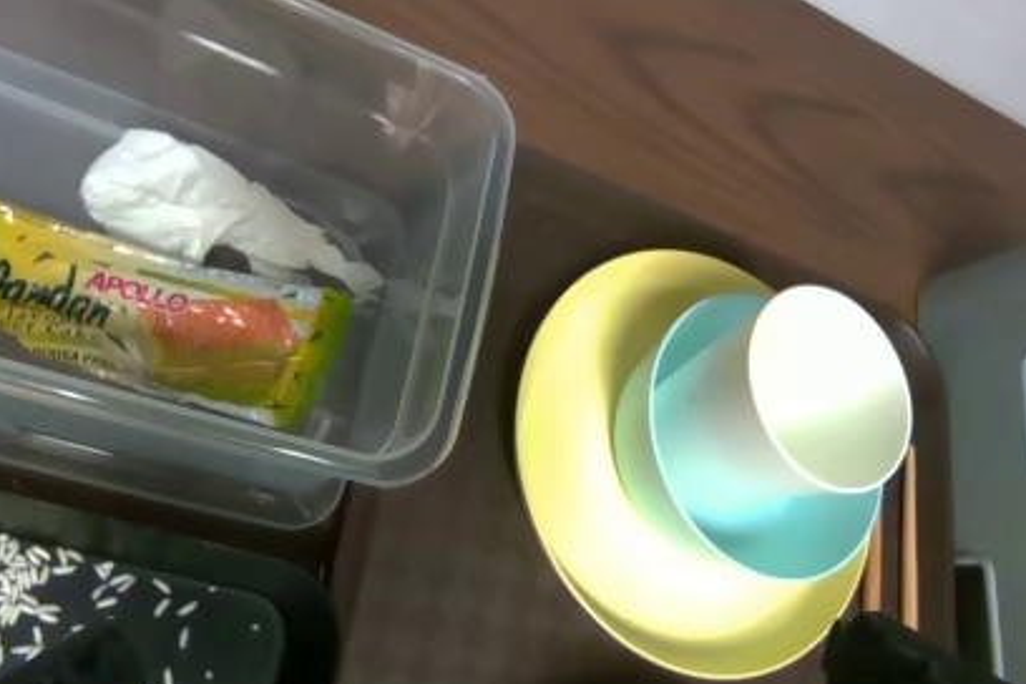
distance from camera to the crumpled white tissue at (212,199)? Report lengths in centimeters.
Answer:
28.2 centimeters
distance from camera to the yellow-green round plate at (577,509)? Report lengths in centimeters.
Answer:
33.4 centimeters
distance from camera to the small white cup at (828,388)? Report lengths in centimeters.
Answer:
30.4 centimeters
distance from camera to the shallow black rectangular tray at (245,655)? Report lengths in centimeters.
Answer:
27.5 centimeters
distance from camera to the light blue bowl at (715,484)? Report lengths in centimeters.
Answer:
31.6 centimeters
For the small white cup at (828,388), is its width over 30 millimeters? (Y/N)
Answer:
Y
